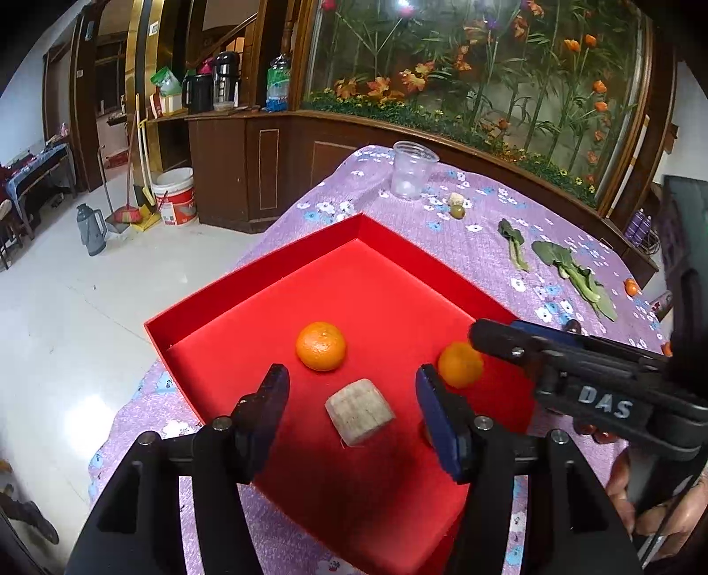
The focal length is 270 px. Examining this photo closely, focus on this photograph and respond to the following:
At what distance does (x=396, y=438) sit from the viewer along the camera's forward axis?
0.161 meters

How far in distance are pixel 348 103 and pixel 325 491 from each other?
56.91 inches

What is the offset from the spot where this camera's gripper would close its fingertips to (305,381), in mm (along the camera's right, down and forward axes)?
(-32, 22, 47)

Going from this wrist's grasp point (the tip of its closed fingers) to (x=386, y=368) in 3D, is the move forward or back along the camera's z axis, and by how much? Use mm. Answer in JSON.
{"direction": "forward", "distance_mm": 67}

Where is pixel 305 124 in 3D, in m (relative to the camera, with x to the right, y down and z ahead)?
(-0.245, -0.884, 1.163)

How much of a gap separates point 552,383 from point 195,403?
18.8 cm

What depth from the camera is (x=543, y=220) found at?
1.762ft

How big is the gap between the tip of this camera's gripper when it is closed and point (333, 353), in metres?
0.044

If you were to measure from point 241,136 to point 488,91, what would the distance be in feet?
4.090

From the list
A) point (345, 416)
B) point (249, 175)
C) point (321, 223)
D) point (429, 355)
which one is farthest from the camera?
point (249, 175)

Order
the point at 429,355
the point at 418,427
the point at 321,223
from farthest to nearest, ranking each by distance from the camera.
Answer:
the point at 321,223 > the point at 429,355 > the point at 418,427

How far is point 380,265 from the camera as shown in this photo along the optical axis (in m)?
0.278

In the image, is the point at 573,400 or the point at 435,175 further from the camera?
the point at 435,175

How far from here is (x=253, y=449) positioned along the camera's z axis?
0.228 ft

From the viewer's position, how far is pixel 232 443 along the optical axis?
69 millimetres

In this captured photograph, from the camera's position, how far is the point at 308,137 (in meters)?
1.215

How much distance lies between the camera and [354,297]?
240 mm

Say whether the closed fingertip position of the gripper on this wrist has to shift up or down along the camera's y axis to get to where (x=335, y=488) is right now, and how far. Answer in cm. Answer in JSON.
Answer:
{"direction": "down", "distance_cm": 7.8}

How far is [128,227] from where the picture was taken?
4.748ft

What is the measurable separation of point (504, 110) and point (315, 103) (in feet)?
3.141

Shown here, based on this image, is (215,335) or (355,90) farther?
(355,90)

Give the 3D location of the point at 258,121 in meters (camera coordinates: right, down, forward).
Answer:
(-0.473, -0.881, 1.092)

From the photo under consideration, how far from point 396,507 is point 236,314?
179 mm

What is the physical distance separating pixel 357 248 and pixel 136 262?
5.337ft

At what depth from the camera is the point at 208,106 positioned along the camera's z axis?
1068 mm

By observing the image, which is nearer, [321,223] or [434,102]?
[321,223]

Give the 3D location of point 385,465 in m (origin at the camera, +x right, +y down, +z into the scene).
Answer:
(0.020, 0.105, 0.147)
